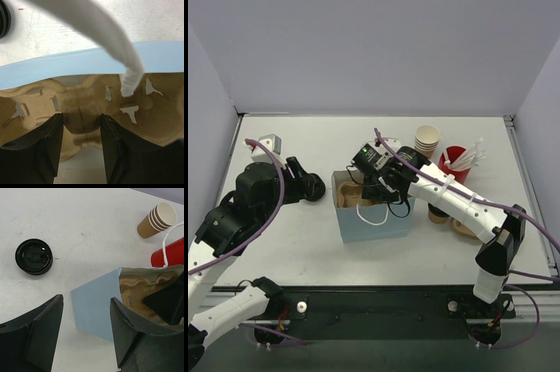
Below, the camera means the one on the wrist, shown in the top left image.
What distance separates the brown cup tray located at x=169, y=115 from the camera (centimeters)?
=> 15.4
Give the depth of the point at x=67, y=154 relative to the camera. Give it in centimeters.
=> 15.7
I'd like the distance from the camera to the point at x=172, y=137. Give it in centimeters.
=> 15.0
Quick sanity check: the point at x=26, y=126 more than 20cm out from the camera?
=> Nope.
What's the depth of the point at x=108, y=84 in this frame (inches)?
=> 6.4
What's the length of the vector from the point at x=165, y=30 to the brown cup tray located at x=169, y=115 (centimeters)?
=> 21.5
